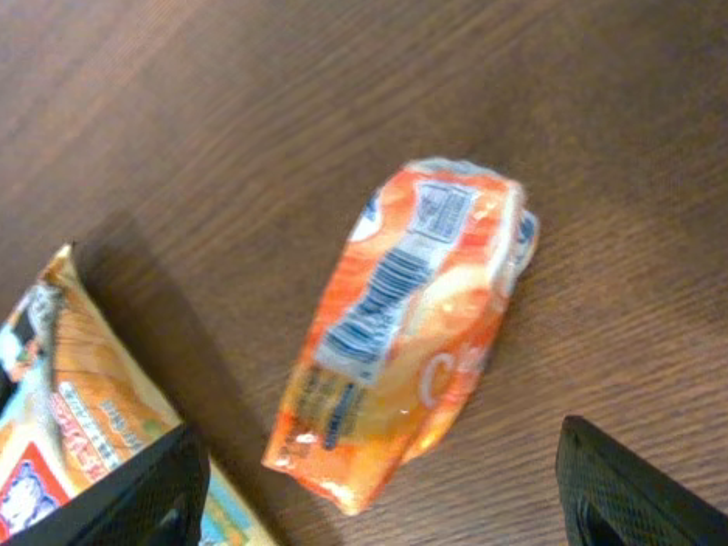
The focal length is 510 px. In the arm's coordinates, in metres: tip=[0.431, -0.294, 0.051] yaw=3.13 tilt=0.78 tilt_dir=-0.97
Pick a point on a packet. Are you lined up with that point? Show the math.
Packet: at (438, 250)
Going straight down, the gripper lands at: (383, 445)
Offset right in the picture ≈ 0.011 m
Offset up in the picture ≈ 0.037 m
Picture right, in the arm's axes = (cos(yaw), sin(yaw)) = (cos(3.13), sin(3.13)) = (-1.000, 0.012)
Picture up, in the arm's axes = (-sin(yaw), cos(yaw)) = (-0.012, -1.000)
Move = offset right × picture right + offset up × picture up = 0.011 × (-1.000, 0.012) + 0.037 × (-0.012, -1.000) = (-0.011, -0.037) m
Goal = tip + move = (0.431, -0.294) + (-0.011, -0.037) = (0.420, -0.331) m
Distance to move = √((-0.011)² + (-0.037)²) = 0.039 m
Lined up (within 0.02 m)? 0.039 ≥ 0.02, so no
